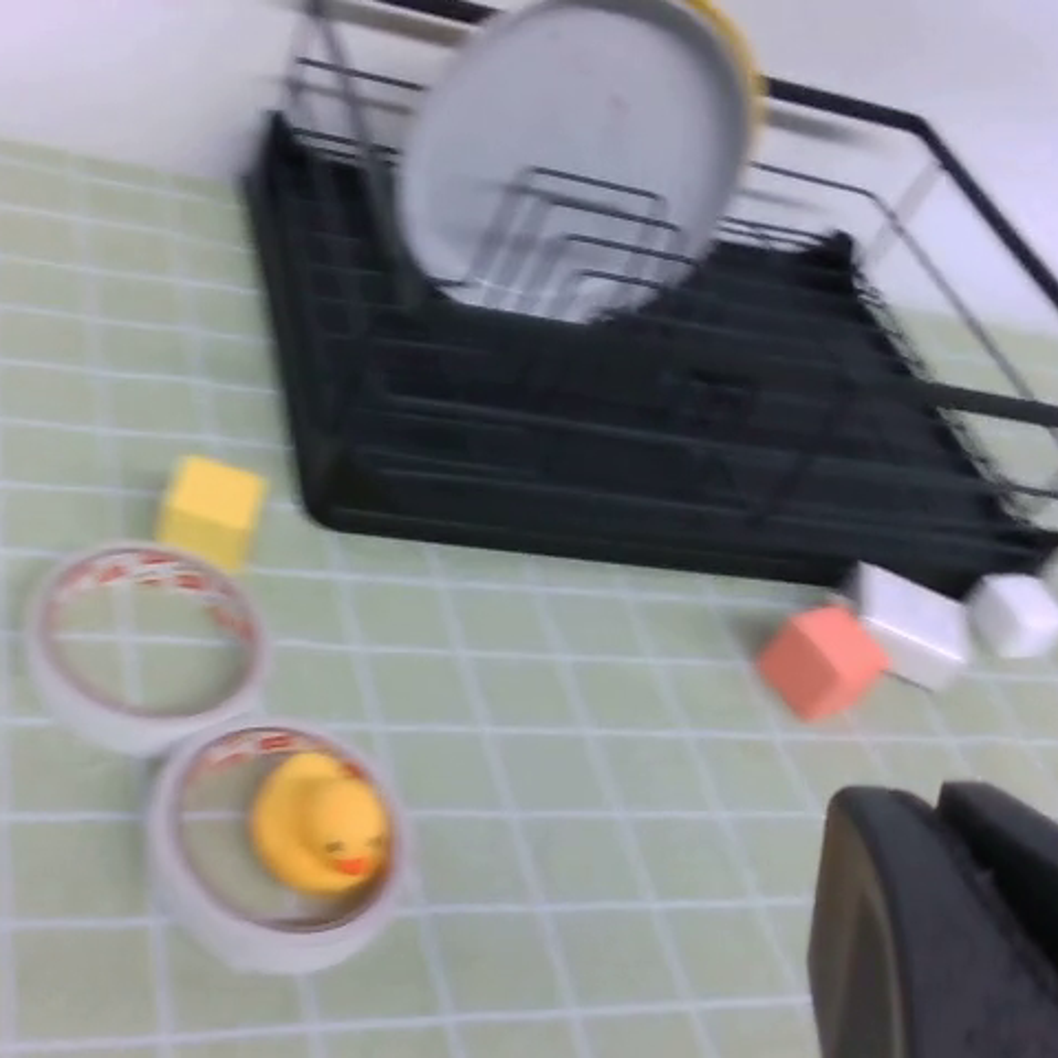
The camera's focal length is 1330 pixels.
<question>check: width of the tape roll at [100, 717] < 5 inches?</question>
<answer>yes</answer>
